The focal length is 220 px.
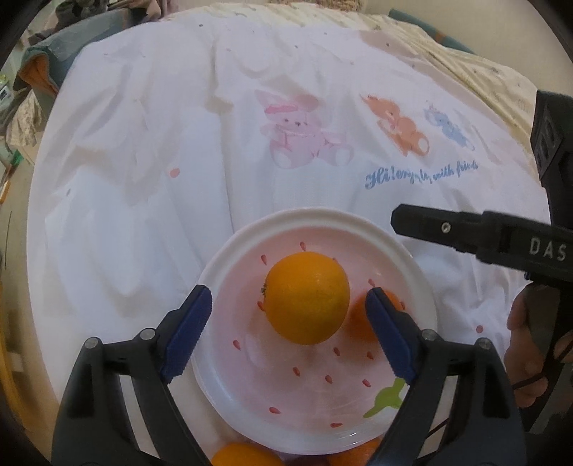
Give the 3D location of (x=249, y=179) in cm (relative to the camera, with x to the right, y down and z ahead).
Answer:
(-3.7, -4.8, 20.5)

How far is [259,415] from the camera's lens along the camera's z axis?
109 mm

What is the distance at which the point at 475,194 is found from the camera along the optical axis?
0.788 feet

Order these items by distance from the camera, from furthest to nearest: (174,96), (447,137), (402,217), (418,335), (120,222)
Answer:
(447,137) > (174,96) > (120,222) > (402,217) > (418,335)

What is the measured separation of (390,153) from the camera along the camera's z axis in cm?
23.9

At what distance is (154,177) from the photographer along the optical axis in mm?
183

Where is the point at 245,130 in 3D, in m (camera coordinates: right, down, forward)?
(-0.048, -0.113, 0.230)

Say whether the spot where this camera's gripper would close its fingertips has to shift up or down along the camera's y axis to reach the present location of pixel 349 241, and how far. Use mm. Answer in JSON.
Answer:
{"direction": "up", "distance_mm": 25}

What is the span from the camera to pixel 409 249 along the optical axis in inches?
7.74

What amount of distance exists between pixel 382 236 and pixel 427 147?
0.688ft

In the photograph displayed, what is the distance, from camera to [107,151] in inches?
6.97

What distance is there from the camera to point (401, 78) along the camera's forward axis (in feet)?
1.260

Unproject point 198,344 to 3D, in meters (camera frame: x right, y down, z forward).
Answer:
(-0.059, 0.074, 0.122)

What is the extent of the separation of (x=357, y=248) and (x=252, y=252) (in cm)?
9.2

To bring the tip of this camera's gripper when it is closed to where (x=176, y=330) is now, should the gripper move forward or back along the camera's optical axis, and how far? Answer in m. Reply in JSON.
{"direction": "back", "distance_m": 0.056}

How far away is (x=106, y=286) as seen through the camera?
0.127 metres

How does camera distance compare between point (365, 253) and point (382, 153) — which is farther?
point (382, 153)

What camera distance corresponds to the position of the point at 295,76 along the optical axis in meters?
0.302

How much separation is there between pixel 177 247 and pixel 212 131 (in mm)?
140

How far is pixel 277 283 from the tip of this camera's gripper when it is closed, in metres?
0.009

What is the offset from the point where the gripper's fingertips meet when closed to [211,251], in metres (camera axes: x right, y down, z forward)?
(-0.060, -0.018, 0.036)

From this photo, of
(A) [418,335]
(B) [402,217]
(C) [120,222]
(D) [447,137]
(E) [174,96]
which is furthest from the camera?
(D) [447,137]

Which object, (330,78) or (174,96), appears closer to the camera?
(174,96)

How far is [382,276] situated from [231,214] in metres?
0.146

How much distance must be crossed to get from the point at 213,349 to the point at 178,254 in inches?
3.03

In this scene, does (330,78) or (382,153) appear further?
(330,78)

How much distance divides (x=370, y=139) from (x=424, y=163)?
0.096 m
